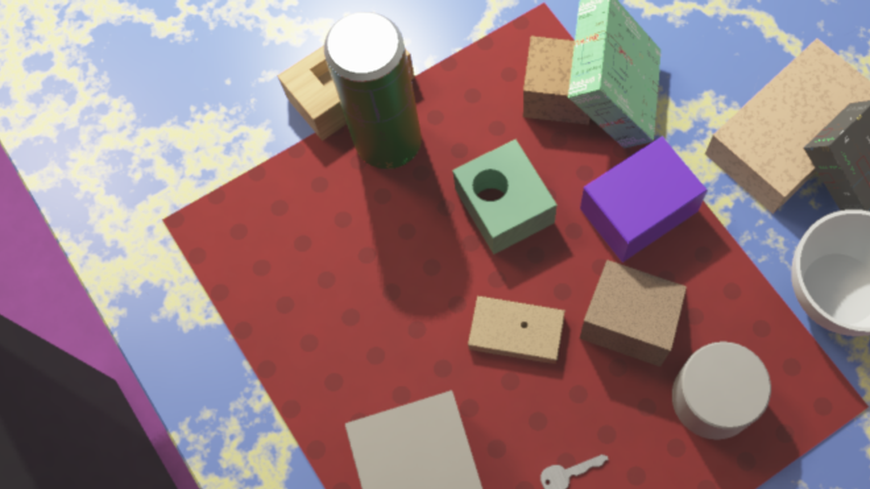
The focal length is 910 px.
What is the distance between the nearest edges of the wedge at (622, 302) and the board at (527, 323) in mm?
14

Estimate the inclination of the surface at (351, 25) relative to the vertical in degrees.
89

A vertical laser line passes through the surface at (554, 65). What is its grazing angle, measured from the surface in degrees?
90

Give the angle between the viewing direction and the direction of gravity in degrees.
23

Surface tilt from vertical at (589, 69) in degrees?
53

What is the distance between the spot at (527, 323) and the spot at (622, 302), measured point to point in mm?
71

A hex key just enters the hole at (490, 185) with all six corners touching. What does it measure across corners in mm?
27

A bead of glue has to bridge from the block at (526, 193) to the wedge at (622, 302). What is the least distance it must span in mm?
50

